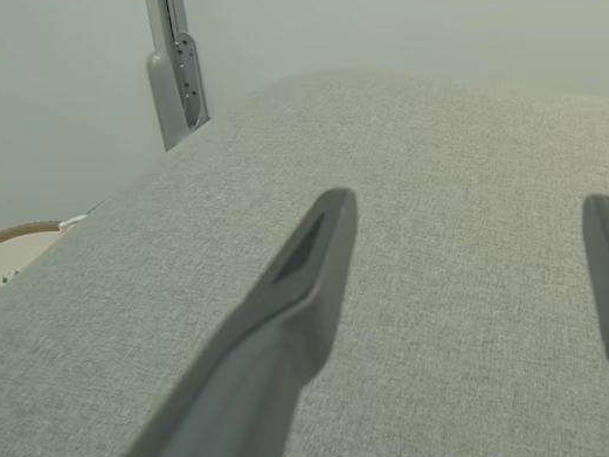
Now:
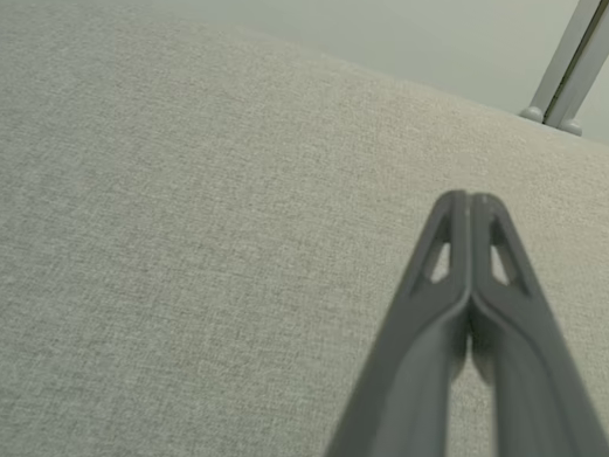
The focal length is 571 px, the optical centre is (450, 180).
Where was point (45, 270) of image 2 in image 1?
[436, 289]
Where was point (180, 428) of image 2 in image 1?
[566, 405]
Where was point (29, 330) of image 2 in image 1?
[440, 333]
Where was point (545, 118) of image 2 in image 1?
out of view
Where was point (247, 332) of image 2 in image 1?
[594, 331]
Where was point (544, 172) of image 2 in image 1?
out of view
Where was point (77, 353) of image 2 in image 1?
[477, 349]
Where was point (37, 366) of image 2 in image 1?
[454, 358]
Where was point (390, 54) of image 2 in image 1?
out of view
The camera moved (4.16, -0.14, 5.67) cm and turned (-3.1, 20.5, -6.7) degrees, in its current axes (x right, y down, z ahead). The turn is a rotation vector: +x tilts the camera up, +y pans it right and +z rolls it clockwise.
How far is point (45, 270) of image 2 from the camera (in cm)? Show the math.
Match in image 1: (436, 289)
Lens distortion: too large to triangulate
Depth by eye ≈ 21.5 cm
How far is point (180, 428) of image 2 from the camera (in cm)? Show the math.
Match in image 1: (566, 405)
Lens distortion: small
Corrected for the turn = (566, 405) rotated by (3.1, -20.5, 6.7) degrees = (335, 370)
Disparity in x = 335 - 180 = 155 px
Pixels from centre = 335 - 450 = -115 px
Depth = (focal length × move right - pixels from centre × move ahead) / disparity = (571 × 4.16 - (-115) × 5.67) / 155 = (2375.36 - (-652.05)) / 155 = 3027.41 / 155 = 19.5 cm
